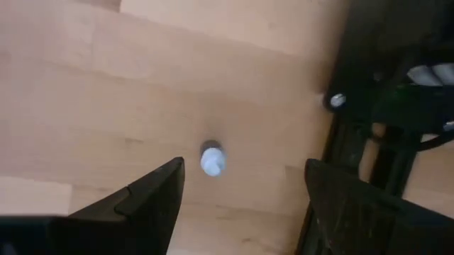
Prompt: To nudge the black frame rail located at 355,134 with the gripper, which way should the gripper head, right or left, from the camera's view?
Response: Right

Prompt: Were this image turned on its side clockwise, would the white-capped bottle located at 211,159 be shown below or above the black frame rail located at 355,134?
Response: Above

